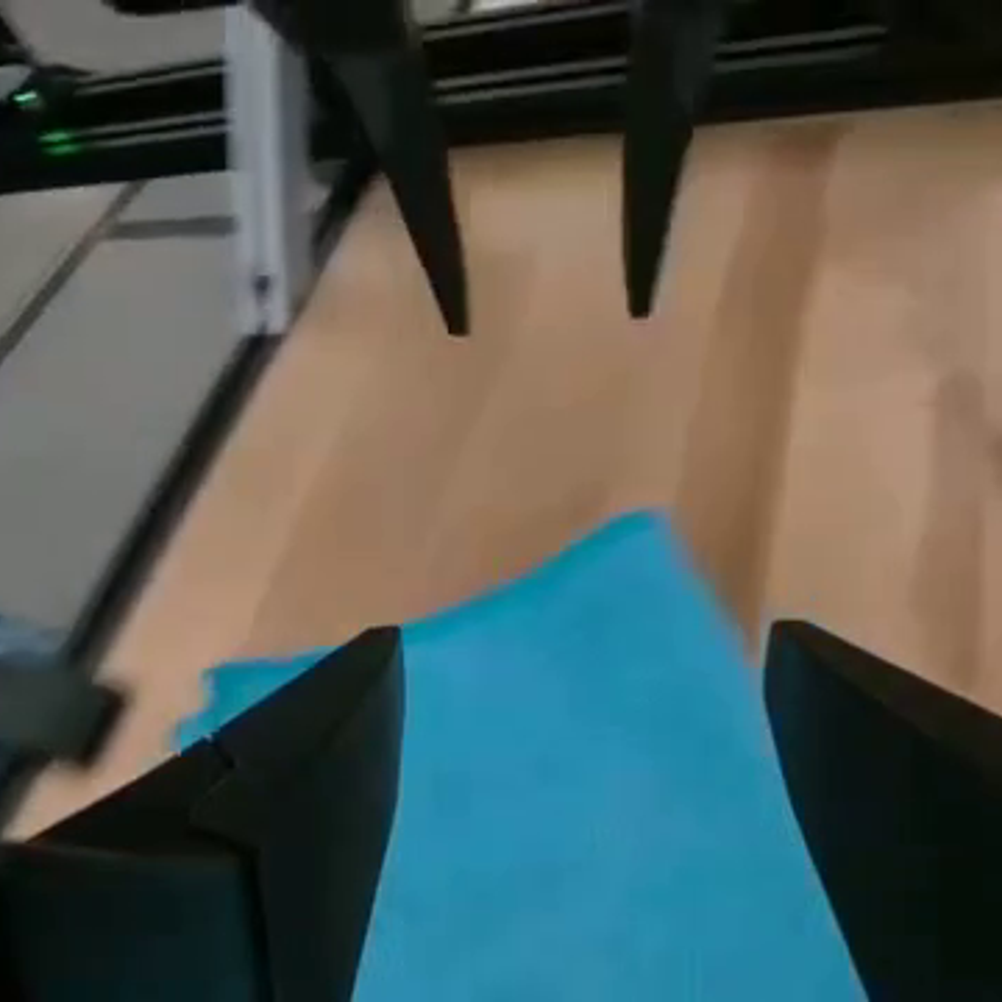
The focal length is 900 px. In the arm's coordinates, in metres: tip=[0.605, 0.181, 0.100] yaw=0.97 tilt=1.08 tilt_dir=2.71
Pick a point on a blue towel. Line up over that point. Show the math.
Blue towel: at (599, 872)
Going straight down, the gripper lands at: (696, 894)
Offset right in the picture ≈ -0.019 m
Offset up in the picture ≈ 0.005 m
Picture right, in the arm's axes = (cos(yaw), sin(yaw)) = (cos(0.97), sin(0.97)) = (0.565, 0.825)
Picture up, in the arm's axes = (-sin(yaw), cos(yaw)) = (-0.825, 0.565)
Move = offset right × picture right + offset up × picture up = -0.019 × (0.565, 0.825) + 0.005 × (-0.825, 0.565) = (-0.015, -0.013) m
Target = tip + move = (0.605, 0.181) + (-0.015, -0.013) = (0.590, 0.168) m
Length of the move = √((-0.015)² + (-0.013)²) = 0.01985 m
Lined up before moving (within 0.02 m)? 0.01985 < 0.02, so yes
